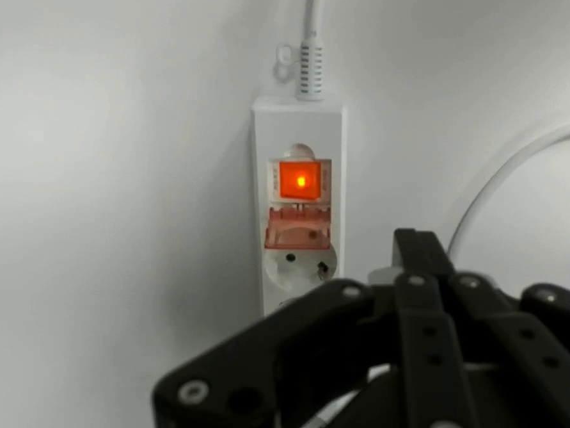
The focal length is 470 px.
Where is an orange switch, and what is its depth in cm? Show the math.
Pixel: (300, 173)
Edge pixels: (279, 181), (320, 181)
Span in the image = 320 - 279 = 41 px
Real span ≈ 2.2 cm
Distance = focal length * real span / span in the image = 470 * 2.2 / 41 = 25.2 cm
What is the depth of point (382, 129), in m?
0.280
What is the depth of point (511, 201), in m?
0.295
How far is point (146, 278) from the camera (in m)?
0.311
